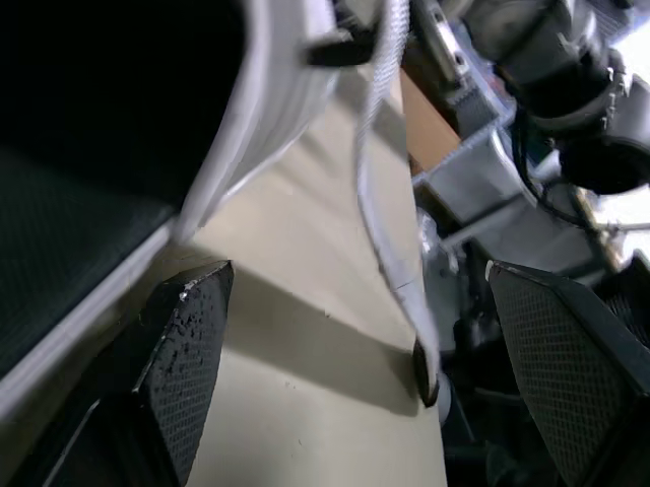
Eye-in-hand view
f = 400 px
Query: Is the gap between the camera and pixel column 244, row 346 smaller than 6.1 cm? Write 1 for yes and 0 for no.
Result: 0
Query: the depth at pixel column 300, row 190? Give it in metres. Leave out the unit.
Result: 0.17
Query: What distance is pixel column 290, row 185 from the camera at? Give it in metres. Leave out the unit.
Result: 0.17
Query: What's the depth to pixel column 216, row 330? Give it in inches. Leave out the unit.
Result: 3
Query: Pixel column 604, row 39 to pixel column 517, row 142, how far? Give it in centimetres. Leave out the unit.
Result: 9
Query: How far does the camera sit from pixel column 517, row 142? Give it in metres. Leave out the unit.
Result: 0.32
